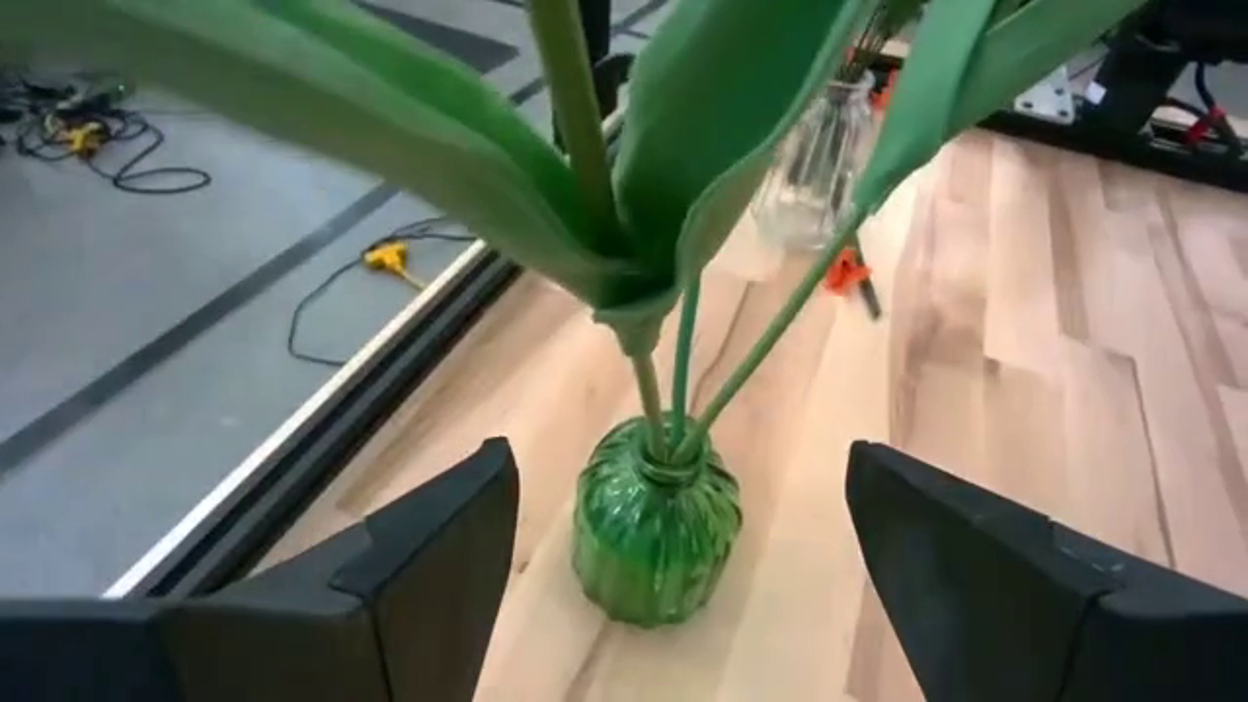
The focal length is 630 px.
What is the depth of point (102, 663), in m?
0.036
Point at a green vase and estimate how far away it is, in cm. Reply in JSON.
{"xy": [656, 523], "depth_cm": 21.8}
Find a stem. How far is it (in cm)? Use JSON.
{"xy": [786, 312], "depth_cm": 18.3}
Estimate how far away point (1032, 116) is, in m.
0.559
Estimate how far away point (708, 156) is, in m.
0.105
